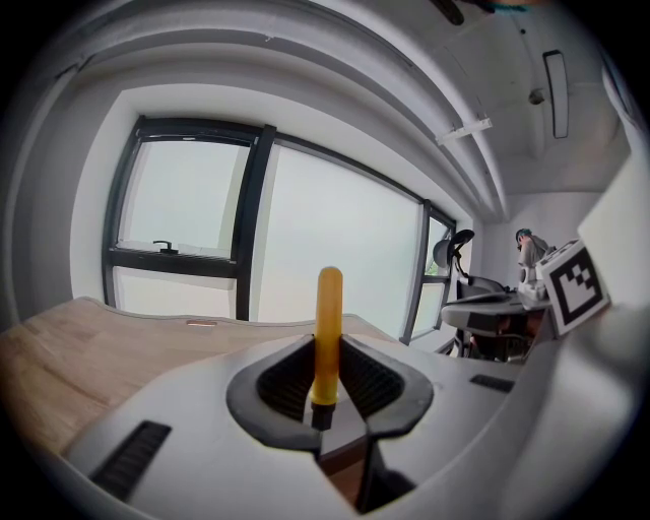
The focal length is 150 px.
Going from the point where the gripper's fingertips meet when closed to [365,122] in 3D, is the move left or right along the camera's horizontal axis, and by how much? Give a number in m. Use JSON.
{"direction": "right", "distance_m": 0.243}

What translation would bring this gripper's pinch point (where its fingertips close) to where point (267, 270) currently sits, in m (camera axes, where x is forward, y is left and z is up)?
(0.831, 0.370, -0.018)

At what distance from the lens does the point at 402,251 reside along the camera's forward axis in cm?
146.6

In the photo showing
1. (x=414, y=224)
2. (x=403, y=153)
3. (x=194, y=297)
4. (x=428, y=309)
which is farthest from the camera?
(x=428, y=309)

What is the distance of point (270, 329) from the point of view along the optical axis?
51.6 cm

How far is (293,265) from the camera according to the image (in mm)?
1009

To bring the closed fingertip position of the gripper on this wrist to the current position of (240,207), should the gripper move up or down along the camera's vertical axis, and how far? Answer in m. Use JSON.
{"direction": "up", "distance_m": 0.337}

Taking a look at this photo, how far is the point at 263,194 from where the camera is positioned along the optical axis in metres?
0.88

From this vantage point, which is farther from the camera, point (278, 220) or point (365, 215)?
point (365, 215)

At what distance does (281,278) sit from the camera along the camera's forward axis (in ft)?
3.23

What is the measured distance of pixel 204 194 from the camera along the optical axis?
72.3 centimetres

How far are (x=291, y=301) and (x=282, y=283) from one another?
5.57 inches

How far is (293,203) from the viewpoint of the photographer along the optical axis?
0.97 meters

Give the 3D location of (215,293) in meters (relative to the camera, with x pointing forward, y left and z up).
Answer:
(0.783, 0.639, -0.198)

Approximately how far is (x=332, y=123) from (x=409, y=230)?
1.25 meters

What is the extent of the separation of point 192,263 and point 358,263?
1141 millimetres

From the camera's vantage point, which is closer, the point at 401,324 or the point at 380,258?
the point at 380,258

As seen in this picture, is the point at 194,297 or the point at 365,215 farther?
the point at 365,215

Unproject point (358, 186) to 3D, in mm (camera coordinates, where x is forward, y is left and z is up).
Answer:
(1170, -275, 600)

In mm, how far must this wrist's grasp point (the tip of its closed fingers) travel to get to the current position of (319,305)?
25

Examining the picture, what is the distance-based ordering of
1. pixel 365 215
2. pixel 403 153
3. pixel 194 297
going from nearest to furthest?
pixel 194 297 < pixel 403 153 < pixel 365 215

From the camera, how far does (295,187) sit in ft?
3.16

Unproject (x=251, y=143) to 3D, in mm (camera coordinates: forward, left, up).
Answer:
(748, 443, 704)

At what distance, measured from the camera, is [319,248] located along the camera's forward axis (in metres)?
1.08

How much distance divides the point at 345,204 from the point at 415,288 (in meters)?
1.21

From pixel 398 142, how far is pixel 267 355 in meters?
1.32

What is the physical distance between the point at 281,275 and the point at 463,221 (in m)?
2.54
